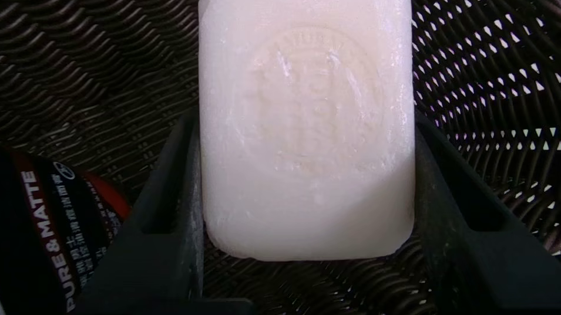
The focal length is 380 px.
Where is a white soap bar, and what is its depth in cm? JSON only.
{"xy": [308, 94], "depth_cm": 10.4}
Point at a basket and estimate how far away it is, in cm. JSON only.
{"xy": [47, 2], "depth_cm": 14.6}
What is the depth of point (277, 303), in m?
0.175
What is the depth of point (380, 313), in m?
0.136
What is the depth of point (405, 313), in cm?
12.8
